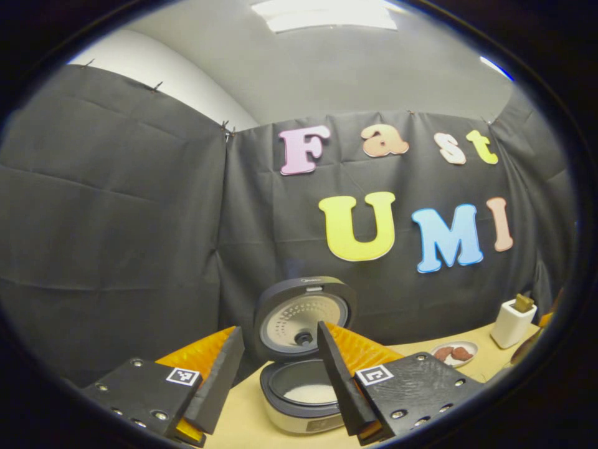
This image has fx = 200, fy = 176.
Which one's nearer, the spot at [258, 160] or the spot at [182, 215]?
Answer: The spot at [182, 215].
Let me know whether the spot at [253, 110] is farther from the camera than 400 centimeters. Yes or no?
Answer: No.
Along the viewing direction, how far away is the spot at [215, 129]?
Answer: 106.8 centimeters.
